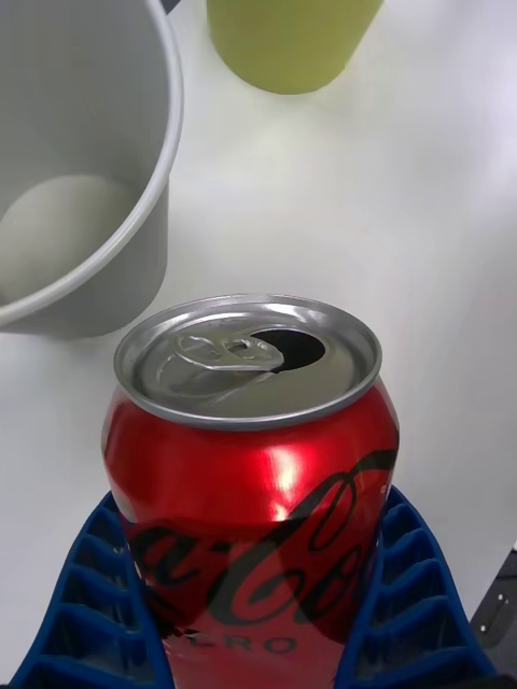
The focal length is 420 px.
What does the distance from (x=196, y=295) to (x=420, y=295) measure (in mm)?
229

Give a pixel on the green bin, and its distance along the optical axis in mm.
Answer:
(289,38), 362 mm

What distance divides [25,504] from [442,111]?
0.575 metres

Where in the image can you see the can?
[250, 484]

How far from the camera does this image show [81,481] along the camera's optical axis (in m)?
0.369

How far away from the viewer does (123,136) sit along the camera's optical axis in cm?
32.1

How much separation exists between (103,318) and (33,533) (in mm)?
206

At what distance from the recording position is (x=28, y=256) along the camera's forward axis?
38.8cm

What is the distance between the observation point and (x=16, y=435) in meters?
0.365

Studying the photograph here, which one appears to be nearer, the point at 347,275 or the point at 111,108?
the point at 111,108

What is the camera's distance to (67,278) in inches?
6.51

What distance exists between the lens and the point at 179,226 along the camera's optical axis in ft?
1.344

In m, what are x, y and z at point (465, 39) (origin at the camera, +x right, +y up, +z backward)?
(0.237, 0.350, -0.477)

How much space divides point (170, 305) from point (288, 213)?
150mm

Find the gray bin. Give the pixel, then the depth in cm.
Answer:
(75, 172), 39.2 cm

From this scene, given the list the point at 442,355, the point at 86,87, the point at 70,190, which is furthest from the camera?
the point at 442,355

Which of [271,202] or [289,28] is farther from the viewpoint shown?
[271,202]

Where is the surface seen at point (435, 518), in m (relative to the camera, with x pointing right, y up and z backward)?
(0.176, -0.169, -0.414)

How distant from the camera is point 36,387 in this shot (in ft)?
1.220

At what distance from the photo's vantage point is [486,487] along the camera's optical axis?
0.425 metres
